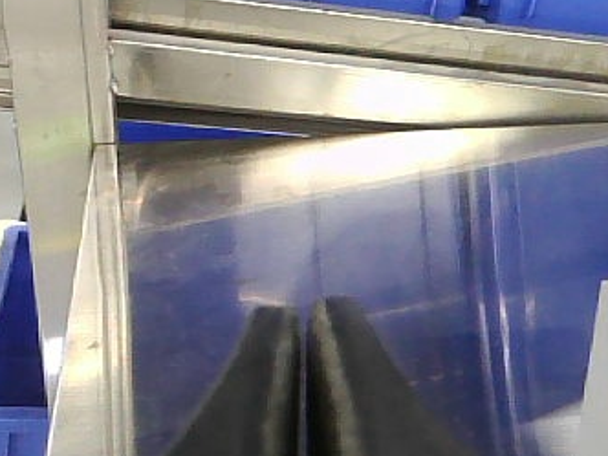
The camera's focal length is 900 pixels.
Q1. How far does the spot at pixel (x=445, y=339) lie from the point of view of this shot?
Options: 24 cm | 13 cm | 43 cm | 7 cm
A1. 43 cm

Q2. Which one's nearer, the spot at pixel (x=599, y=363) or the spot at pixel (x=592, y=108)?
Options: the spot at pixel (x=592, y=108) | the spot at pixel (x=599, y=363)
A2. the spot at pixel (x=599, y=363)

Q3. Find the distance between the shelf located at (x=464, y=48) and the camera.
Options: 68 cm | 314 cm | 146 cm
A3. 68 cm

